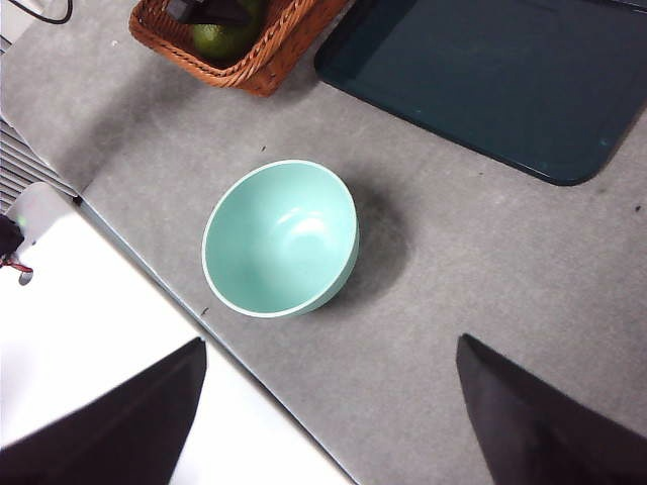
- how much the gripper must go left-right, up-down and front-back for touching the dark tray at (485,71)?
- 12.5 centimeters right, 6.6 centimeters up and 29.2 centimeters forward, relative to the hand.
